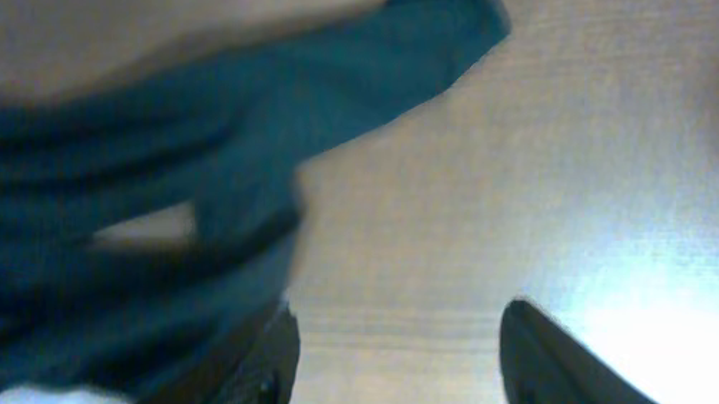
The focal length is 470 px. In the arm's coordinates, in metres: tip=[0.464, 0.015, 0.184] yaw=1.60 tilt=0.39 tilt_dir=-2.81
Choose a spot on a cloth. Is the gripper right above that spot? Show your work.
Cloth: at (68, 317)
Where the gripper would land: (437, 193)
Error right in the image ≈ -0.255 m
Error up in the image ≈ -0.092 m
Image right, in the arm's axes = (cos(yaw), sin(yaw)) = (cos(1.60), sin(1.60)) = (-0.029, 1.000)
Image up, in the arm's axes = (-sin(yaw), cos(yaw)) = (-1.000, -0.029)
Move = error right × image right + error up × image up = -0.255 × (-0.029, 1.000) + (-0.092) × (-1.000, -0.029) = (0.099, -0.252) m
Target = tip + move = (0.464, 0.015) + (0.099, -0.252) = (0.563, -0.237) m
Length of the move = √(0.099² + (-0.252)²) = 0.271 m
Lined up (within 0.02 m)? 0.271 ≥ 0.02, so no
